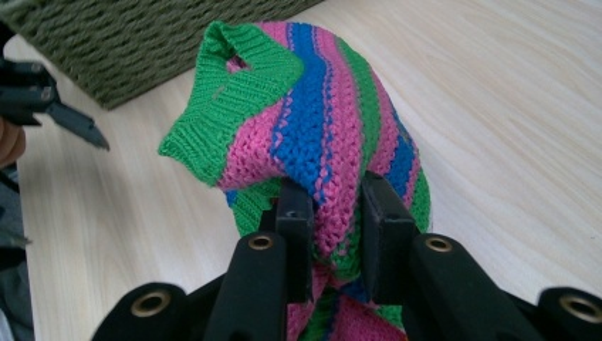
Which one is deeper in the image, the surface at (x=469, y=93) or the knit cloth seen at (x=313, y=134)?
The surface at (x=469, y=93).

distance camera the surface at (x=200, y=256)
Report lengths in mm.
252 millimetres.

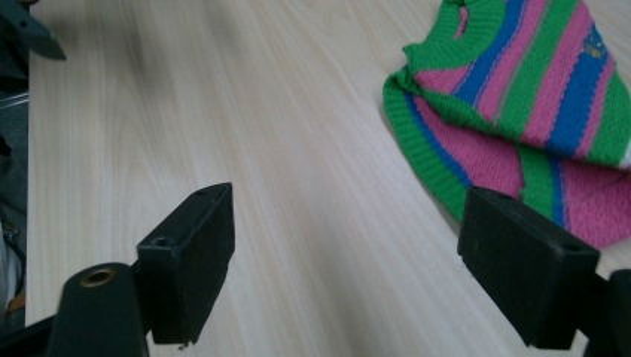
distance camera the surface at (x=381, y=180)
Report lengths in mm.
200 millimetres.

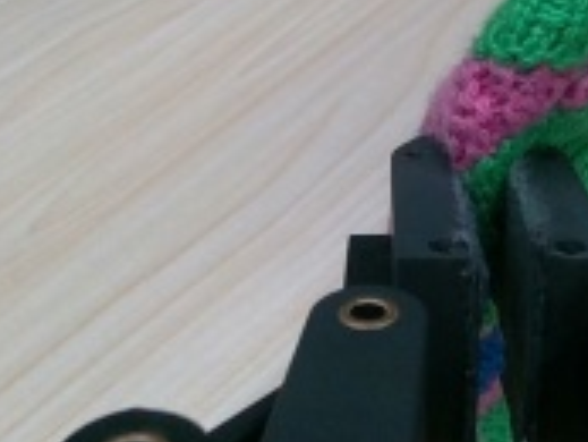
distance camera the surface at (x=35, y=96)
Report lengths in mm.
326 millimetres.

